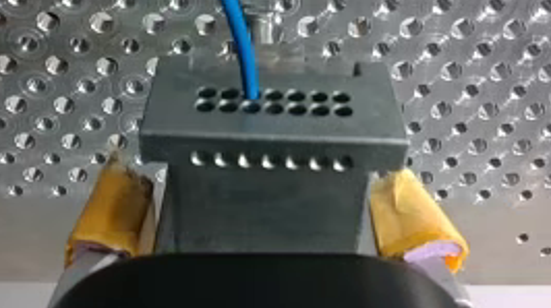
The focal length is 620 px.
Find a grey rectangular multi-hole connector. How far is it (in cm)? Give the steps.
Location: (322, 122)
Endpoints: (146, 111), (401, 118)
Span in the image = √((401 − 146)² + (118 − 111)²) = 255 px
True span ≈ 5.1 cm
Distance = focal length × true span ÷ span in the image = 620 × 5.1 ÷ 255 = 12.4 cm
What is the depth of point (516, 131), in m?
0.278
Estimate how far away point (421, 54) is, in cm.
25.4
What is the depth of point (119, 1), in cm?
23.9
